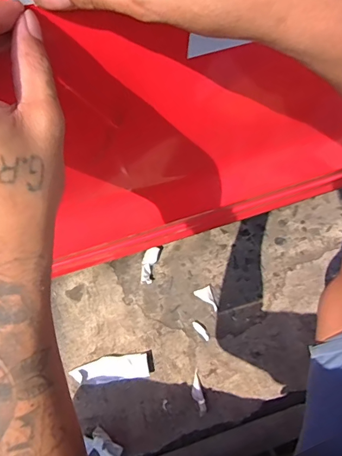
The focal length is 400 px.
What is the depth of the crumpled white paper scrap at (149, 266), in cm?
82.6
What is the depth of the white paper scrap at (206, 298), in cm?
77.9
